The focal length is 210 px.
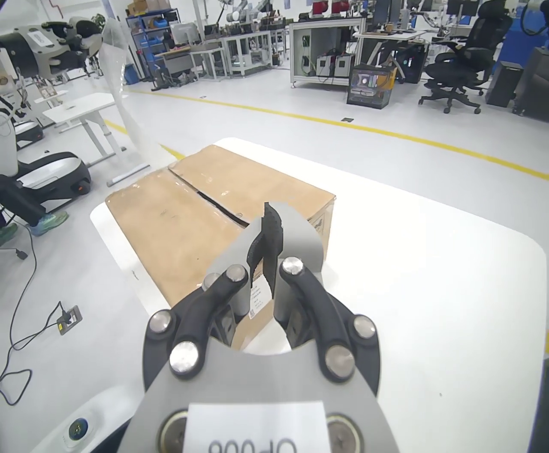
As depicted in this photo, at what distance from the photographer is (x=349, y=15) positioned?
2.783 m

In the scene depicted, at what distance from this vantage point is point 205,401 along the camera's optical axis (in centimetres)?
5.2

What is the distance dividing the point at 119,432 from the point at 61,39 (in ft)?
2.619

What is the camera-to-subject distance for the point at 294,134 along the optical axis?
216.1cm

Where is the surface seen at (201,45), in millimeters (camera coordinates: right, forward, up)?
(-1348, 4031, 3601)

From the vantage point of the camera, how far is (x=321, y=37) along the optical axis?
2838 mm

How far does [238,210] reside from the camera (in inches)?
11.08

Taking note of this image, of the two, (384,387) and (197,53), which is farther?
(197,53)

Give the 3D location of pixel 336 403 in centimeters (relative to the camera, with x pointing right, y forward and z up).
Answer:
(1.8, 5.2, -4.9)

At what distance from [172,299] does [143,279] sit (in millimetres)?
266

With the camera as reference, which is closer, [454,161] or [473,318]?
[473,318]

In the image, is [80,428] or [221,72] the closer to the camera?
[80,428]

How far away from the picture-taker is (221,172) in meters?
0.358

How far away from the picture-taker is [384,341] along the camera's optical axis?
294 mm

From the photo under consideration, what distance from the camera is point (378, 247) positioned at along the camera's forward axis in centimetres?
40.8

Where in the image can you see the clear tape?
(125, 116)

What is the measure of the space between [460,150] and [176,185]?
233.0 centimetres

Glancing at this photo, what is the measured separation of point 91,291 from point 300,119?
2471 mm
